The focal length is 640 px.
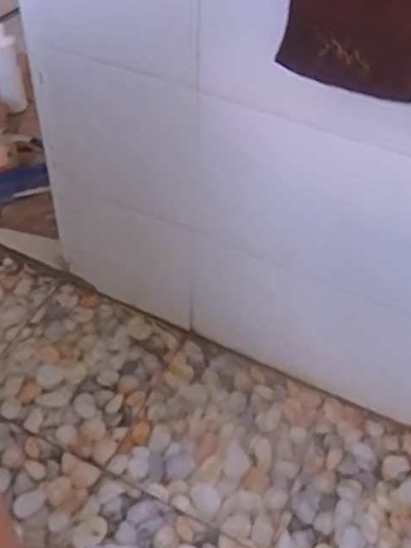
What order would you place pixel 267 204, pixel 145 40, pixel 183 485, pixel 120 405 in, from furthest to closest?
1. pixel 120 405
2. pixel 183 485
3. pixel 267 204
4. pixel 145 40

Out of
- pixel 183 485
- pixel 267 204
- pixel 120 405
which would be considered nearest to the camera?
pixel 267 204

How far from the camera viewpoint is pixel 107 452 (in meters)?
1.265

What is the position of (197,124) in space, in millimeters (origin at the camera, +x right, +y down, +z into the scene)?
(-13, -243, 1003)

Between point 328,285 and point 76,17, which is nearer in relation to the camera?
point 76,17

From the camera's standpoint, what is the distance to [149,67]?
0.958 meters

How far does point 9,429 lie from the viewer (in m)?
1.304

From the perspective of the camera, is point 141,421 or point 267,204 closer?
point 267,204

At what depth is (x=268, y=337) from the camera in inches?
50.97

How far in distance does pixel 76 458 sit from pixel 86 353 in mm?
222

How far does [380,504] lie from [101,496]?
48.7cm

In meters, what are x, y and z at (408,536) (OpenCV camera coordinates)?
(0.347, 0.431, 1.176)

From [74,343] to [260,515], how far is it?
51.0 centimetres

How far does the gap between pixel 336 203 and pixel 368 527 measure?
0.563 m

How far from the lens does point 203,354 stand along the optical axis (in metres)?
1.413

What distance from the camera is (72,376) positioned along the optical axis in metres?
1.376

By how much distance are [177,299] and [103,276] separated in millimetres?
203

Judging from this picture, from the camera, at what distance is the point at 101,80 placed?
3.375 ft

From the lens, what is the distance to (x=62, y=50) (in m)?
1.020

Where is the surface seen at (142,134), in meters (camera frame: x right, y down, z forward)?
(-0.108, -0.243, 1.077)

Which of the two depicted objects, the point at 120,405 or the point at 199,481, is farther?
the point at 120,405

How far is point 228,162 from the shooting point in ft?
3.393

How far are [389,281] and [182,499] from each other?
51.9 centimetres
